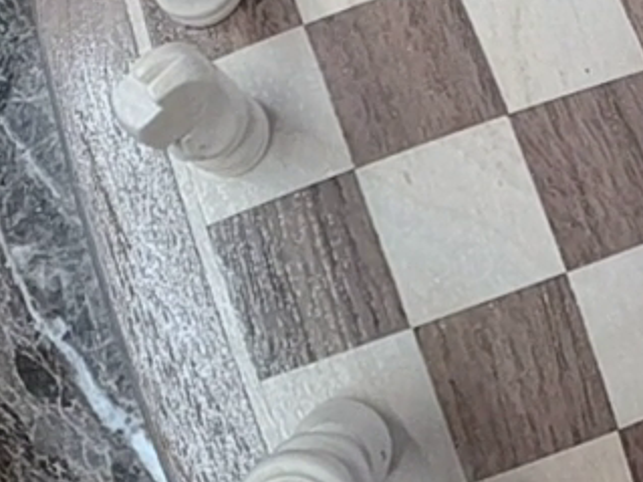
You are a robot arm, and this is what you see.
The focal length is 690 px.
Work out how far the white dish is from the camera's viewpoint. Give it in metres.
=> I'd need a view that shows the white dish, and this one doesn't.
Give the pixel coordinates of the knight.
=> [190, 103]
Compute the depth of pixel [166, 39] in camera coordinates. Give it in metres.
=> I'd estimate 0.134 m.
Give a pixel on the board, and its distance along the optical axis in metres.
=> [577, 164], 0.119 m
